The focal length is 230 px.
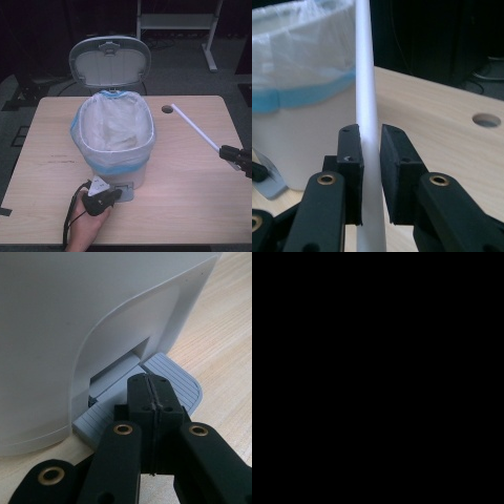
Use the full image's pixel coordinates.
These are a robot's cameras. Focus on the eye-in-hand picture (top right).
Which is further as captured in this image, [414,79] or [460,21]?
[460,21]

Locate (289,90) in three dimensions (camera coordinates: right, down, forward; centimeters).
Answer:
(-9.7, -3.9, 23.9)

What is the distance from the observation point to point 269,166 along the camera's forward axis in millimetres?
364

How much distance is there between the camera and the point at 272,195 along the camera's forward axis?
0.333m

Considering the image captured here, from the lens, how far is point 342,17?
0.865ft

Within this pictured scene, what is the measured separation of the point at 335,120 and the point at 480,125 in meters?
0.289

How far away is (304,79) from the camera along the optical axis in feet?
0.795

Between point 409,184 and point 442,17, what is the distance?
1.602 m

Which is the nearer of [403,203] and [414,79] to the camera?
[403,203]

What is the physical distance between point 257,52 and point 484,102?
1.522 feet

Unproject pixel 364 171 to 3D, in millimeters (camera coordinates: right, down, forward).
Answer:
(-5, 18, 92)

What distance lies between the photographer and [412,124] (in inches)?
18.55

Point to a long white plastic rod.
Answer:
(366, 78)

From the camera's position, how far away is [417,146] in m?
0.420

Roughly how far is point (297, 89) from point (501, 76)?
2.084 m

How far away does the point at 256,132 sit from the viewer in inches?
10.85

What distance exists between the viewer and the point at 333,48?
26.4 centimetres

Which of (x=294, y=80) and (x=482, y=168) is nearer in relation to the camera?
(x=294, y=80)
